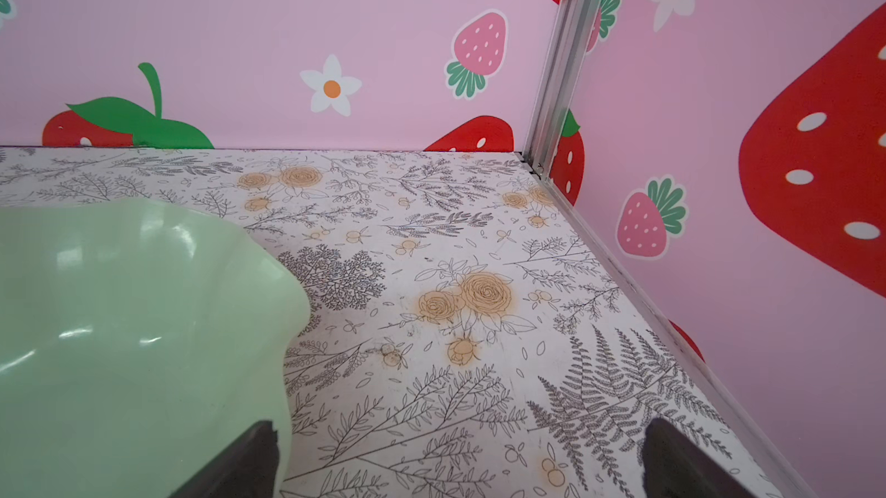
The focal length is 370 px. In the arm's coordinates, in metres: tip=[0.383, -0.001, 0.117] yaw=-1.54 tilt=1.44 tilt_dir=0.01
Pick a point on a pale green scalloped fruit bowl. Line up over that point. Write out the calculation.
Pale green scalloped fruit bowl: pixel (79, 337)
Where the gripper would land: below the picture
Offset right in the picture ~ -0.193 m
Offset up in the picture ~ 0.089 m
Picture right, in the arm's axes = (cos(yaw), sin(yaw)) = (cos(-1.54), sin(-1.54)) = (0.031, -1.000)
Picture up, in the arm's axes = (-sin(yaw), cos(yaw)) = (1.000, 0.031)
Move = offset right * picture right + offset up * picture up = -0.193 * (0.031, -1.000) + 0.089 * (1.000, 0.031) = (0.083, 0.196) m
New position = tip + move = (0.383, -0.001) + (0.083, 0.196) = (0.466, 0.195) m
Distance to move = sqrt(0.083**2 + 0.196**2) = 0.213 m
Lined up already (within 0.02 m)? 0.213 >= 0.02, so no
